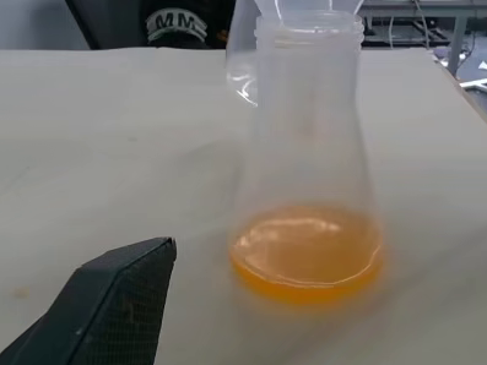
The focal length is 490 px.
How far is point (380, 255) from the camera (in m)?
0.27
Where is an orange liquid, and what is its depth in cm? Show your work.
Position in the image: (292, 250)
Endpoints: (231, 255), (380, 255)
Size in pixels = 380 - 231 = 149 px
True size ≈ 8.2 cm
Distance from the camera = focal length * true size / size in pixels = 490 * 8.2 / 149 = 27.0 cm
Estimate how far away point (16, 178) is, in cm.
36.7
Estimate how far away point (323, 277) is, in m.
0.25
